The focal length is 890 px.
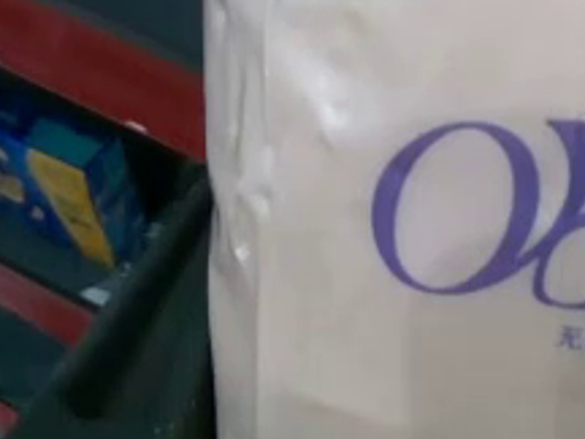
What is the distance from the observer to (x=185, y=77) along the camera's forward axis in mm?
417

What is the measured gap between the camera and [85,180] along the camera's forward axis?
0.746m

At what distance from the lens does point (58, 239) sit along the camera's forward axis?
855mm

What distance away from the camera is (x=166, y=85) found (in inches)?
16.71

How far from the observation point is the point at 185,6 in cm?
43.8
